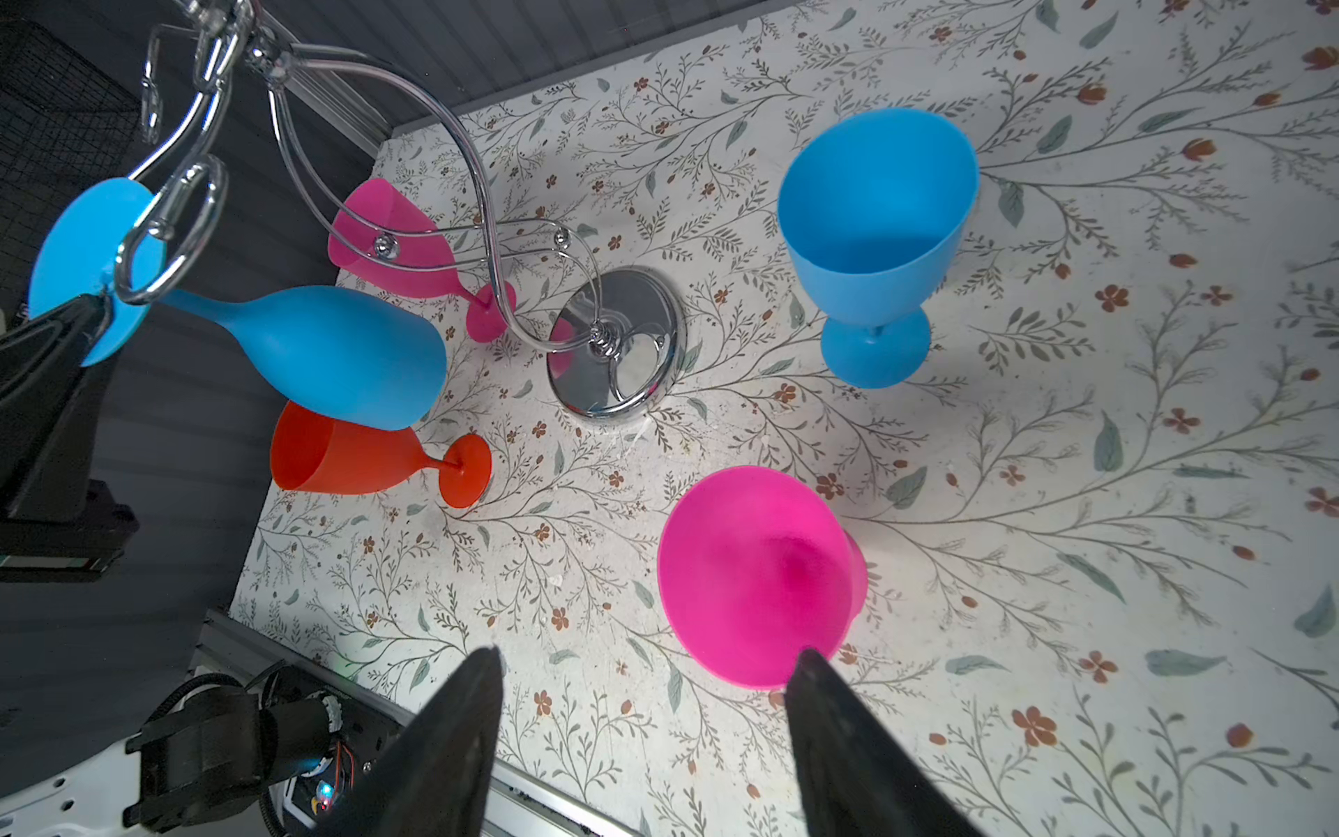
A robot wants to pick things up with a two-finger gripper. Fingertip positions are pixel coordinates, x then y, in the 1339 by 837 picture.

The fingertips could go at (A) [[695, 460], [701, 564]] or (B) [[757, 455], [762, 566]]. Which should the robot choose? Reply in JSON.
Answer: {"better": "B", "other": "finger_hits_object"}

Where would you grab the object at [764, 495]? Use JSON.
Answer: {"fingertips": [[789, 693], [812, 476]]}

